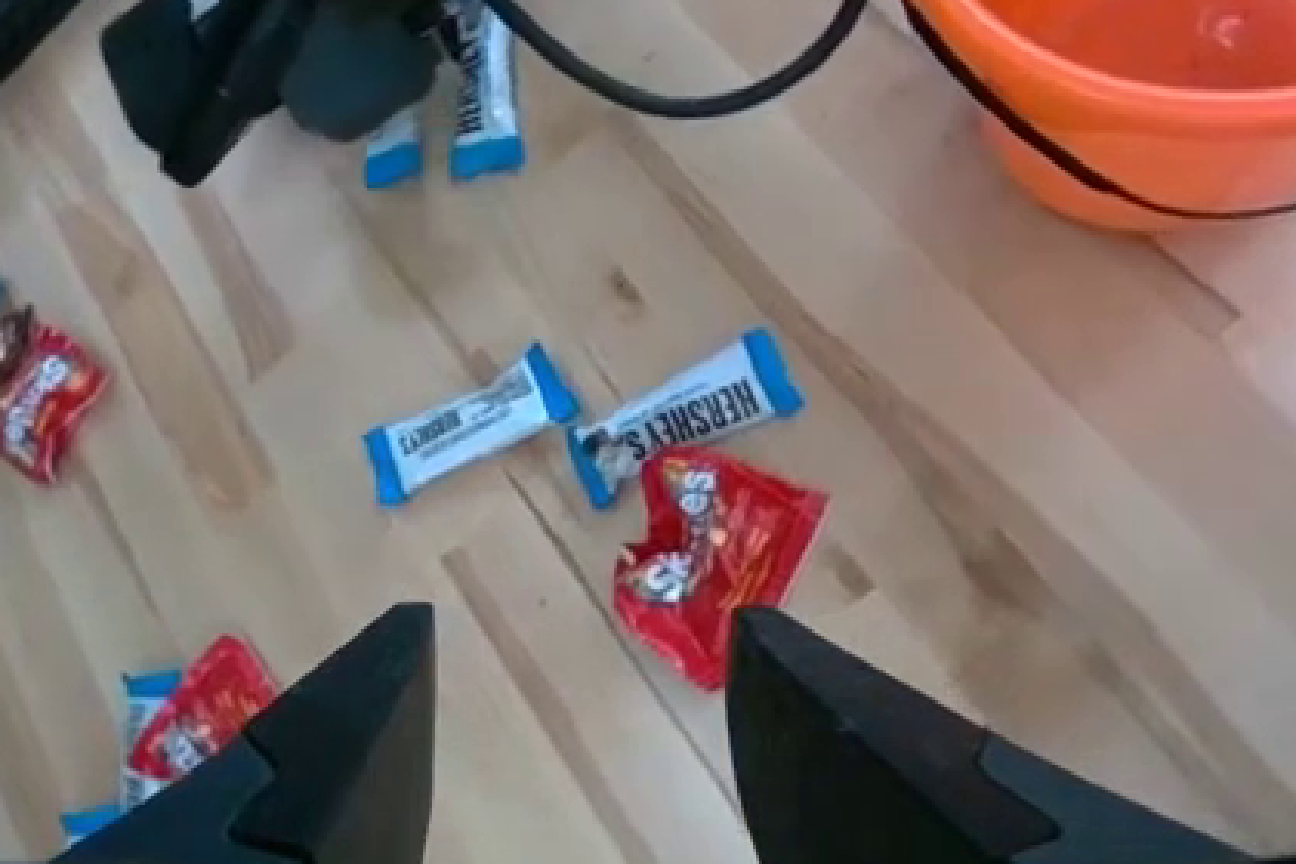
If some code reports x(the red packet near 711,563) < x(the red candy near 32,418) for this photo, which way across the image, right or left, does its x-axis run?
left

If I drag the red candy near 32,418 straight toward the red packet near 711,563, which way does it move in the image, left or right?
right

